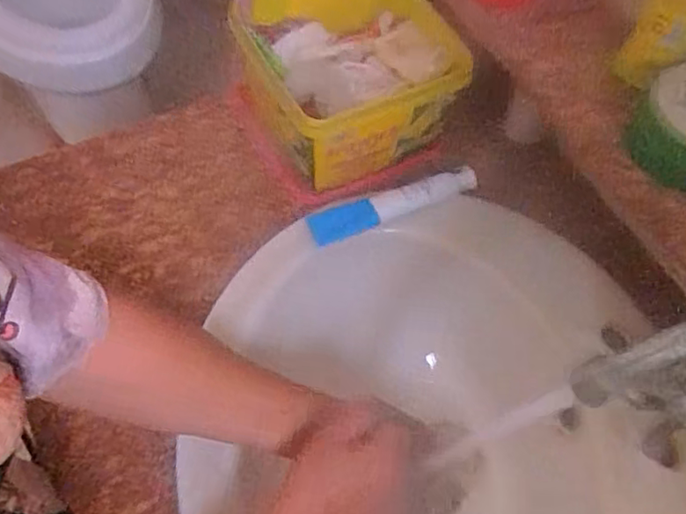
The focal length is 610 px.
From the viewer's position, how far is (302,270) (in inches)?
23.56

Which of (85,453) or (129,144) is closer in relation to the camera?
(85,453)

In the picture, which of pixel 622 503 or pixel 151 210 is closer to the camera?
pixel 622 503

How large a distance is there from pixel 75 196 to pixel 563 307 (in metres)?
0.511

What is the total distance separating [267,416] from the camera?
0.448 metres

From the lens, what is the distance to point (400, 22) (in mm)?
629

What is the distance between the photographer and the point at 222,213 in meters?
0.633

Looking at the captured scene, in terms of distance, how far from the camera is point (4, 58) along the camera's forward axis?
1116mm

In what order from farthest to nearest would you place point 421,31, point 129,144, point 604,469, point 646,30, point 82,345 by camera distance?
point 129,144 > point 421,31 > point 604,469 > point 646,30 > point 82,345

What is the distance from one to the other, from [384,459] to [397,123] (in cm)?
31.5

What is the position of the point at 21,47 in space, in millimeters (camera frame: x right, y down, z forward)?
(-566, -371, 1087)

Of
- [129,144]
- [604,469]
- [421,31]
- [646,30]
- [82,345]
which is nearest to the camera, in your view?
[82,345]

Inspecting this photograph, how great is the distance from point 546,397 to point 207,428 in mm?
237

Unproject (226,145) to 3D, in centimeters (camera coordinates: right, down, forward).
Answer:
(-12.7, -12.2, 66.6)

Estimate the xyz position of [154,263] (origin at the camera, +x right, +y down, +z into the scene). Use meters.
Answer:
(-0.181, 0.006, 0.592)

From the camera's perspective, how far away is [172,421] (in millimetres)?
429

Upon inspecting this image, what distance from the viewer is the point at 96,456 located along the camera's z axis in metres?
0.499

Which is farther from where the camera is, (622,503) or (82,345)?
(622,503)

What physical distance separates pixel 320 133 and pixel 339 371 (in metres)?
0.236

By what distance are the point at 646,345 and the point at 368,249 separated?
0.340 m

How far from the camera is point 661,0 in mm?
437

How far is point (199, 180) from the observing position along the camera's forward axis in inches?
25.67

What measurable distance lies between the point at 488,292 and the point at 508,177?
160mm
